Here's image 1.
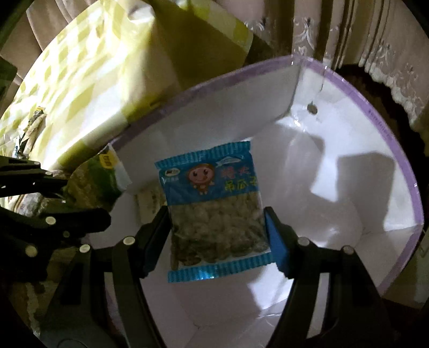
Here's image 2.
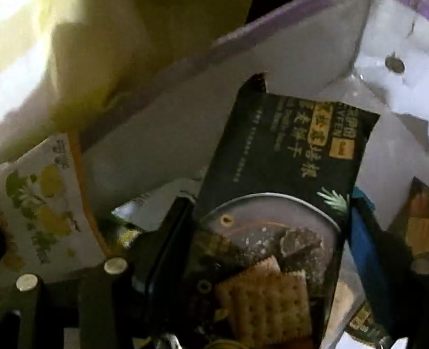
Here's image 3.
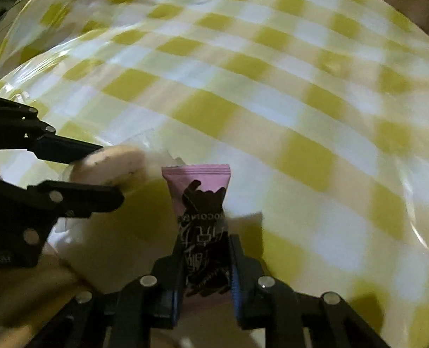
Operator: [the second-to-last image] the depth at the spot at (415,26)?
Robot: About 16.0 cm.
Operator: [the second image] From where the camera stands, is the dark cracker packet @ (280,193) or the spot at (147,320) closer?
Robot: The spot at (147,320) is closer.
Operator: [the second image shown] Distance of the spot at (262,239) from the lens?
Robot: Its depth is about 10.6 cm.
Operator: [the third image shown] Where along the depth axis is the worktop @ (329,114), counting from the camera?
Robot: Around 23.7 cm.
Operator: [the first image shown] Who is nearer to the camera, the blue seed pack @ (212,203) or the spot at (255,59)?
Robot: It's the blue seed pack @ (212,203).
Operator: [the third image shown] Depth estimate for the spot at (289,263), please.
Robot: Maybe 15.2 cm.
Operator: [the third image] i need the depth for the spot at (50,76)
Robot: The spot at (50,76) sits about 26.5 cm away.
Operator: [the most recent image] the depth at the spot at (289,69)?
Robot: 28.1 cm, roughly.
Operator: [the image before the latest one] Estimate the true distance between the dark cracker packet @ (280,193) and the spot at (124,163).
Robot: About 11.8 cm apart.
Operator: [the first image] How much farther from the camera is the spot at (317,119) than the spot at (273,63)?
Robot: Estimated 5.3 cm.
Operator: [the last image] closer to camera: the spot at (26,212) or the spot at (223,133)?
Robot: Closer: the spot at (26,212)
